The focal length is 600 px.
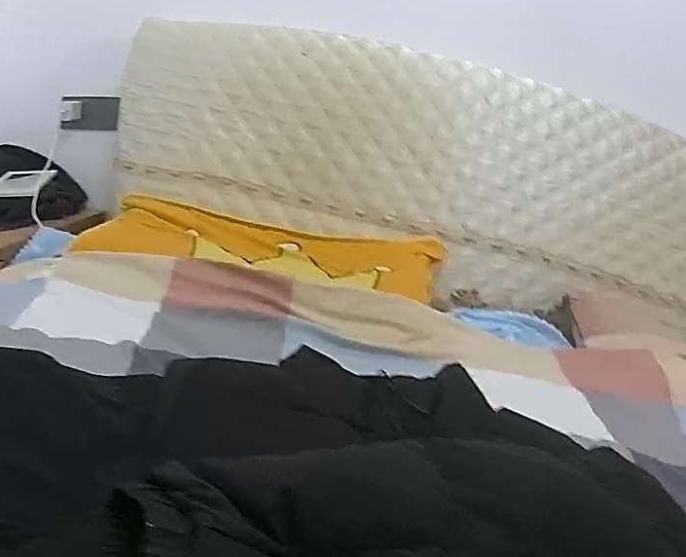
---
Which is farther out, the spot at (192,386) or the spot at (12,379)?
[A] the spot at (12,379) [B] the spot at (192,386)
[B]

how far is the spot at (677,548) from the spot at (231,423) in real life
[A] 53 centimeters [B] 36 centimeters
[B]

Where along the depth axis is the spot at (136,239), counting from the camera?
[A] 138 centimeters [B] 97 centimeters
[B]

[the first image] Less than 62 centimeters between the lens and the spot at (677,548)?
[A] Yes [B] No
[A]

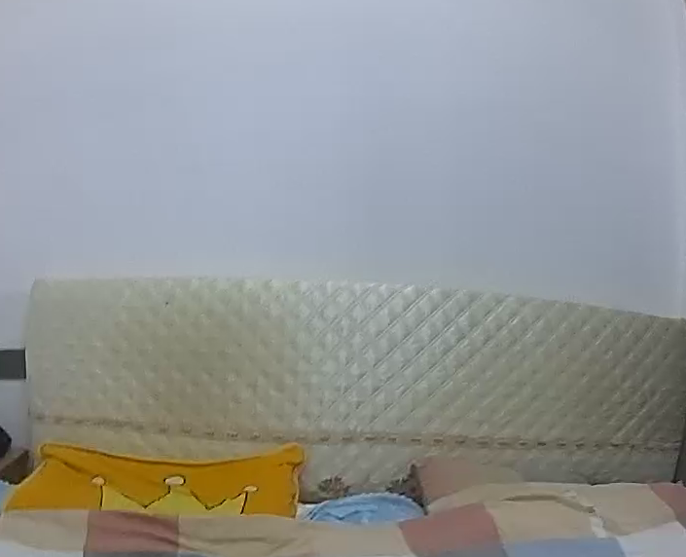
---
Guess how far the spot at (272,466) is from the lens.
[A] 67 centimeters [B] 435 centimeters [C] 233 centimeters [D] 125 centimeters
[D]

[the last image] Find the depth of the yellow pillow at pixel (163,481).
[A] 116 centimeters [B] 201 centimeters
[A]

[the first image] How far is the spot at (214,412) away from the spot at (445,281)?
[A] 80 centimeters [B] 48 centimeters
[A]

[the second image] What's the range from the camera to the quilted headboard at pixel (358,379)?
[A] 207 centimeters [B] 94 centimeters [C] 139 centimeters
[C]

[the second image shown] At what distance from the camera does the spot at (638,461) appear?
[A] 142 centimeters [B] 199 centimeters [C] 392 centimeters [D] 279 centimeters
[A]

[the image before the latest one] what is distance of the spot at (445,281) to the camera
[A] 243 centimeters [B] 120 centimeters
[B]

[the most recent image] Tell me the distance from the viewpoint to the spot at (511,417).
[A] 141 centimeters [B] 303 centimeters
[A]

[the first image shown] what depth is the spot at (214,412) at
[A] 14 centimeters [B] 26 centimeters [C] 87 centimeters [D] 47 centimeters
[D]

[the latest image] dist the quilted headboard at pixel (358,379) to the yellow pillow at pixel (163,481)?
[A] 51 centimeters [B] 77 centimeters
[A]

